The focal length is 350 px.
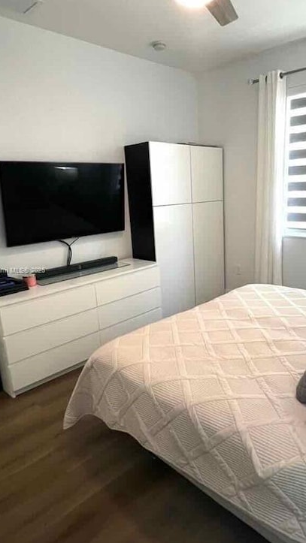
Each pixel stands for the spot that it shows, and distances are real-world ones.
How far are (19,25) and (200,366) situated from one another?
2820mm

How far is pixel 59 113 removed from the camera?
3027mm

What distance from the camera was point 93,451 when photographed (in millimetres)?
1980

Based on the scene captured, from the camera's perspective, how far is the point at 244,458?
3.90 ft

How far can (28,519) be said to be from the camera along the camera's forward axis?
1621mm

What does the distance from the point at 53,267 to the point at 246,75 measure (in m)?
2.74

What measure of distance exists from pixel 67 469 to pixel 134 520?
499 millimetres

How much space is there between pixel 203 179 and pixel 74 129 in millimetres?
1400

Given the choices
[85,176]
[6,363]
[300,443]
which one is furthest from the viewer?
[85,176]

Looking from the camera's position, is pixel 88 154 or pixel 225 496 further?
pixel 88 154

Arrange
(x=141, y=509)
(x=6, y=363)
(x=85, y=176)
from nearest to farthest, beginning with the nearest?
(x=141, y=509) → (x=6, y=363) → (x=85, y=176)

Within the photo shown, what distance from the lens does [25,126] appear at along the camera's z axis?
2.85 m

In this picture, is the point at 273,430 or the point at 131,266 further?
the point at 131,266

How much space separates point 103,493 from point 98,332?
1.41 metres

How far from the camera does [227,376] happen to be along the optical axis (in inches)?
60.1

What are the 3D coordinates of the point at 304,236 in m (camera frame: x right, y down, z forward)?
(1.52, -0.35, 3.34)

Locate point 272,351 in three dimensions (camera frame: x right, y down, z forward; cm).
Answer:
(61, 41, 172)

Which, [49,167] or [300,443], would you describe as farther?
[49,167]

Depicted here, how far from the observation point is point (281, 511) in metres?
1.11

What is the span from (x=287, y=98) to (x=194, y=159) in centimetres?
106

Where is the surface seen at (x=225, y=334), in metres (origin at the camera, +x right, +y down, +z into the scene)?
(0.42, 0.36, 1.94)

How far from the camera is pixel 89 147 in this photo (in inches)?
128

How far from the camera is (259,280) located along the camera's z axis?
12.0ft
